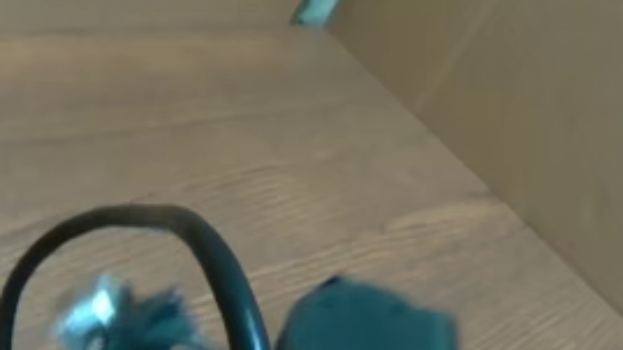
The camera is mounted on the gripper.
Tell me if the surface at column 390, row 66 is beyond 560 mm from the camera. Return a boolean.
true
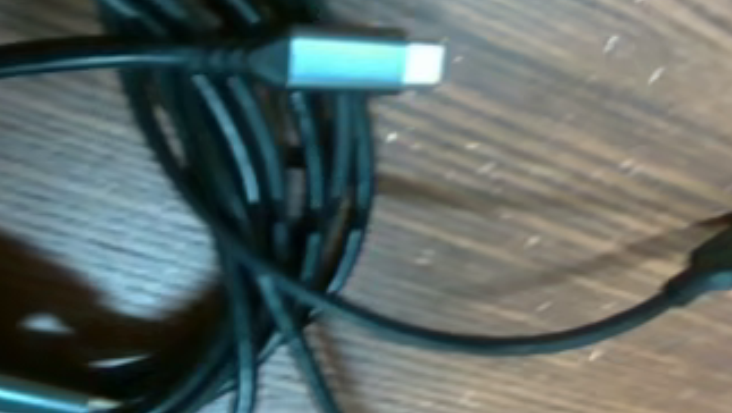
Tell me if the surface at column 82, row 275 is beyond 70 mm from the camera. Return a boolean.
true
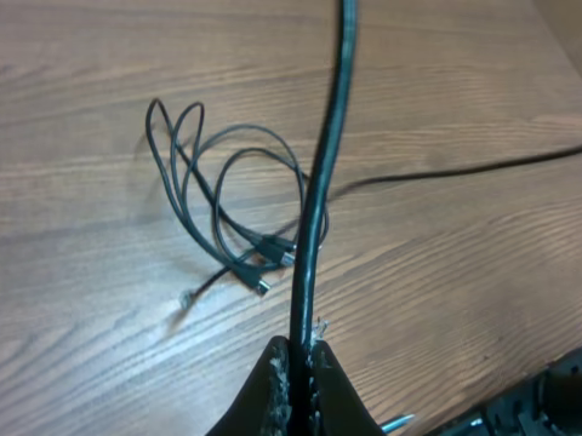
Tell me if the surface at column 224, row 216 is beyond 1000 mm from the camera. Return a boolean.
false
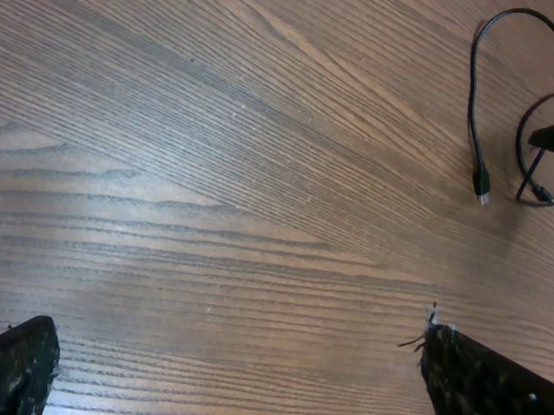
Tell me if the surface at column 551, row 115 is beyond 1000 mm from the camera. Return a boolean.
false
